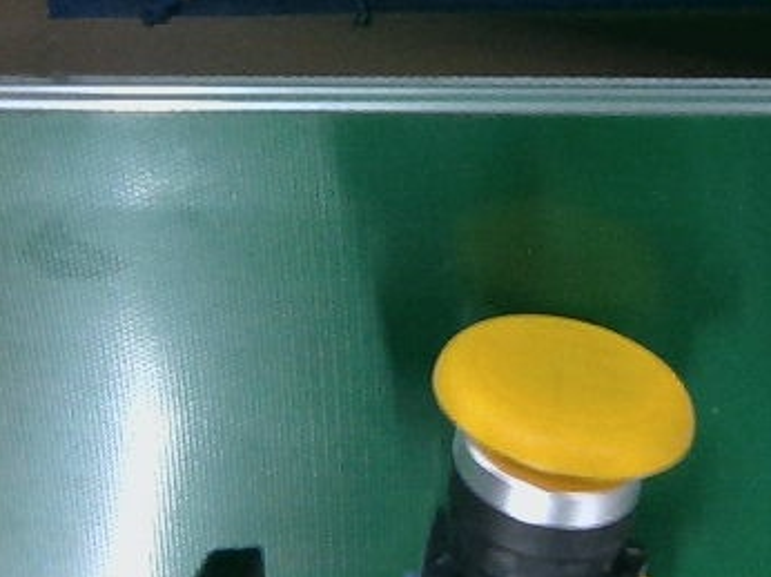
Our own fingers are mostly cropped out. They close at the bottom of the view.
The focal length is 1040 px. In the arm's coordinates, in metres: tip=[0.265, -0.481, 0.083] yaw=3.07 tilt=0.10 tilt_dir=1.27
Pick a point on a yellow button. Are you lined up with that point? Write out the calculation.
Yellow button: at (564, 397)
Going straight down, the gripper lands at: (573, 564)
Gap right in the image ≈ -0.001 m
Gap up in the image ≈ 0.027 m
Image right, in the arm's axes = (cos(yaw), sin(yaw)) = (cos(3.07), sin(3.07)) = (-0.997, 0.072)
Image up, in the arm's axes = (-sin(yaw), cos(yaw)) = (-0.072, -0.997)
Move = gap right × image right + gap up × image up = -0.001 × (-0.997, 0.072) + 0.027 × (-0.072, -0.997) = (-0.001, -0.027) m
Target = tip + move = (0.265, -0.481) + (-0.001, -0.027) = (0.264, -0.508) m
Length of the move = √((-0.001)² + (-0.027)²) = 0.027 m
Lined up (within 0.02 m)? 0.027 ≥ 0.02, so no
